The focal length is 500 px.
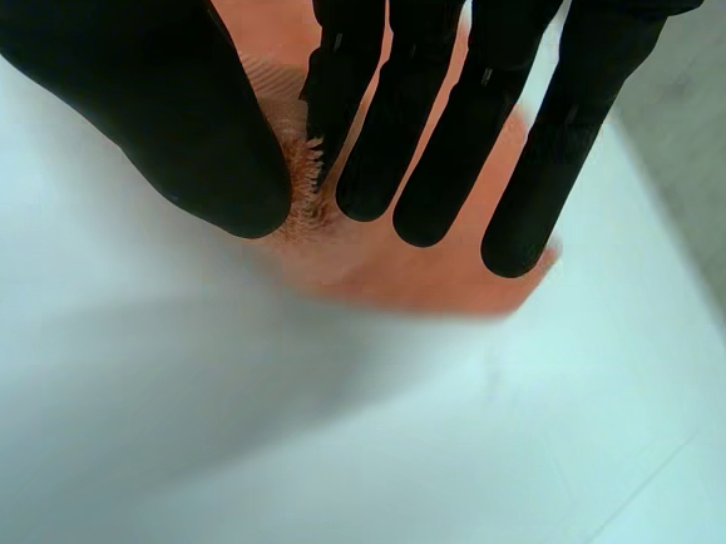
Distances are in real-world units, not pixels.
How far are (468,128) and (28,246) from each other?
0.166m

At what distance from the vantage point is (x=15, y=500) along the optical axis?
0.510 ft

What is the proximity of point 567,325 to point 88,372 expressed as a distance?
304 mm

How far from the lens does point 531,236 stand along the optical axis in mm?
117

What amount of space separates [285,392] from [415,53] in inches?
5.98

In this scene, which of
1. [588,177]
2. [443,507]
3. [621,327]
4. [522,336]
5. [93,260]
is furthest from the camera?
[588,177]

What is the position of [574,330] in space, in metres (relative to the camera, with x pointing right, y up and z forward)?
(0.153, -0.042, 0.358)

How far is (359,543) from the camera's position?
212mm

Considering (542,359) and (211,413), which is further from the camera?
(542,359)

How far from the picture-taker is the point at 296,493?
0.674 feet

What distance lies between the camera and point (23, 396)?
16.6cm

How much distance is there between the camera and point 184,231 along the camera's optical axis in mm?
220

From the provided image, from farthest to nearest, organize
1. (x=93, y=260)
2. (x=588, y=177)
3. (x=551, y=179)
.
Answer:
(x=588, y=177), (x=93, y=260), (x=551, y=179)

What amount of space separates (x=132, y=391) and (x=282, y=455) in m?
0.066

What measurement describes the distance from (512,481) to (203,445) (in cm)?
17.0

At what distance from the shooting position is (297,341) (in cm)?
23.1

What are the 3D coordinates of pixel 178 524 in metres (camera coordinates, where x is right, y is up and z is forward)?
(-0.067, -0.091, 0.179)

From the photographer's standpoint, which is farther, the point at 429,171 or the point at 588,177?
the point at 588,177

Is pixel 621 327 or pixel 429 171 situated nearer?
pixel 429 171

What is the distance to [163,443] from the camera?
185 millimetres

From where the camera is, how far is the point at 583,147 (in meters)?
0.114

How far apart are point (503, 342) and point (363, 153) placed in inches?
8.47

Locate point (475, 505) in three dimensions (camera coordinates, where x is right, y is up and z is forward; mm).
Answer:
(57, -119, 252)
